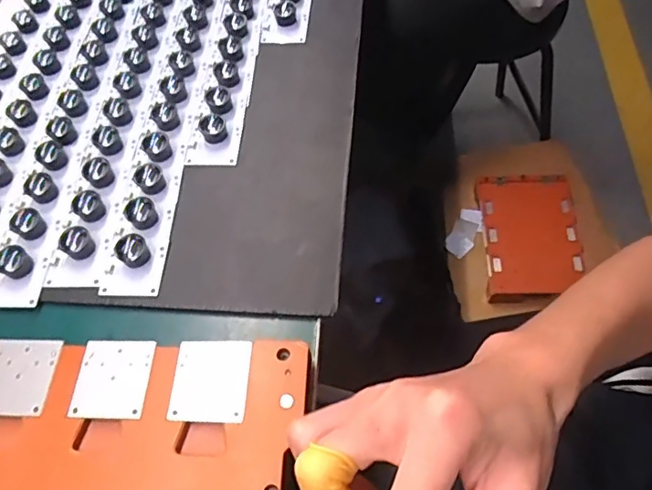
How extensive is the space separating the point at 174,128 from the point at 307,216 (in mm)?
150

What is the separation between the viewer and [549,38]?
953 mm

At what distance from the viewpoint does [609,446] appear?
44.5 cm

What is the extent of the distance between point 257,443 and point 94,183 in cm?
25.5

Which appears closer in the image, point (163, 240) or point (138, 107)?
point (163, 240)

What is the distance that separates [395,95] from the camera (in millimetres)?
1116

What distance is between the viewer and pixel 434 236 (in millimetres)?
1028

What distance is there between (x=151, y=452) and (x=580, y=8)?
3.967ft

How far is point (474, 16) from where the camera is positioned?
888mm

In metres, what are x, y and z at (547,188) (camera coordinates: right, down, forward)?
(0.417, -0.106, 1.023)

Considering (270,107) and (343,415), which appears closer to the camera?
(343,415)

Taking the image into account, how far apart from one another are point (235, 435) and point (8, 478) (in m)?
0.127

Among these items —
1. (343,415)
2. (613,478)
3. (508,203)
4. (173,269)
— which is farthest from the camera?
(508,203)

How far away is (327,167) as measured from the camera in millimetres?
437

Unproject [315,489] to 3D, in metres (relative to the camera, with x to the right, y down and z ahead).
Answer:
(-0.004, 0.089, 0.197)

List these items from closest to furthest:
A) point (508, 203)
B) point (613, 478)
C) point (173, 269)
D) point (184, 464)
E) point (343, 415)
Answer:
1. point (343, 415)
2. point (184, 464)
3. point (173, 269)
4. point (613, 478)
5. point (508, 203)

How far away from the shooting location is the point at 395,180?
43.28 inches

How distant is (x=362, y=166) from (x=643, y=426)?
2.453 ft

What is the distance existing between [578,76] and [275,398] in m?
1.419

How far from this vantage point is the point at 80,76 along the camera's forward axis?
49.2cm

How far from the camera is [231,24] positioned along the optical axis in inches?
20.08

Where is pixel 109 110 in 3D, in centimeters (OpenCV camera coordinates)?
(-18.6, -11.5, 46.5)
